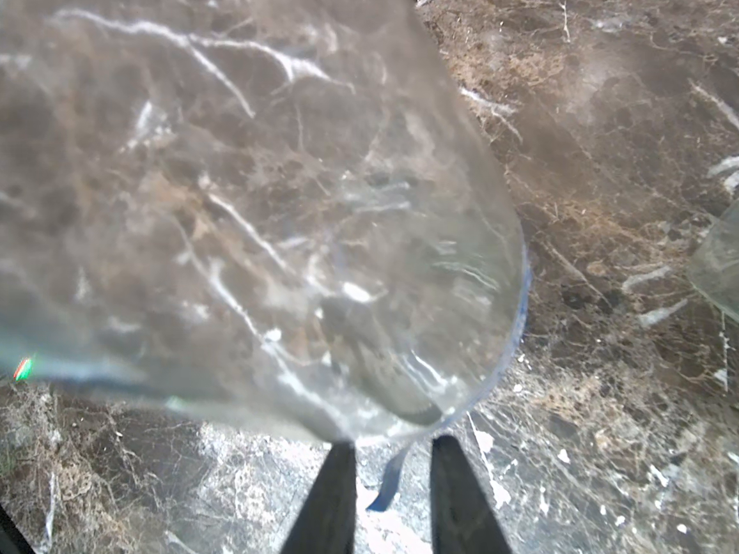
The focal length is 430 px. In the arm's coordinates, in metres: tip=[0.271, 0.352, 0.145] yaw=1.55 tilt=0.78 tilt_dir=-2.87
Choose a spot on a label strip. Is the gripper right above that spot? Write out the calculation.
Label strip: pixel (388, 475)
Spot straight below the gripper: (466, 396)
Offset right in the image ≈ -0.041 m
Offset up in the image ≈ -0.036 m
Image right, in the arm's axes = (cos(yaw), sin(yaw)) = (cos(1.55), sin(1.55)) = (0.021, 1.000)
Image up, in the arm's axes = (-sin(yaw), cos(yaw)) = (-1.000, 0.021)
Move = offset right * image right + offset up * image up = -0.041 * (0.021, 1.000) + (-0.036) * (-1.000, 0.021) = (0.035, -0.042) m
New position = tip + move = (0.271, 0.352) + (0.035, -0.042) = (0.306, 0.310) m
Distance to move = sqrt(0.035^2 + (-0.042)^2) = 0.055 m
Lined up (within 0.02 m)? 0.055 >= 0.02, so no
